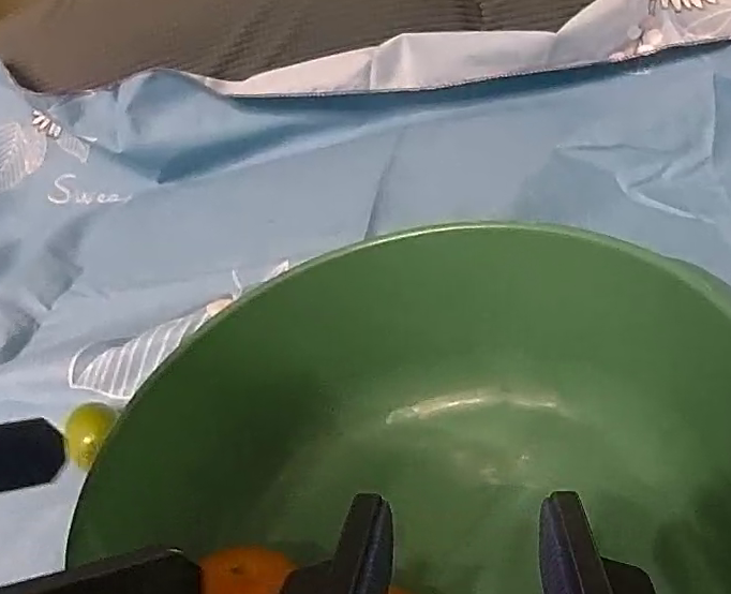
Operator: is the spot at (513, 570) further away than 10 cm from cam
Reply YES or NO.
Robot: YES
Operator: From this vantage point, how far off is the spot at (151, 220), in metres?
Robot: 0.522 m
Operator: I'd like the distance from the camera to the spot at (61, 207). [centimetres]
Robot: 59.1 cm
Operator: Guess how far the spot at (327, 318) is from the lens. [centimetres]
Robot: 25.0 cm
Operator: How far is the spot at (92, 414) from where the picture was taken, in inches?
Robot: 11.9 in
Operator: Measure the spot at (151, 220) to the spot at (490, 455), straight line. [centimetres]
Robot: 37.9 cm
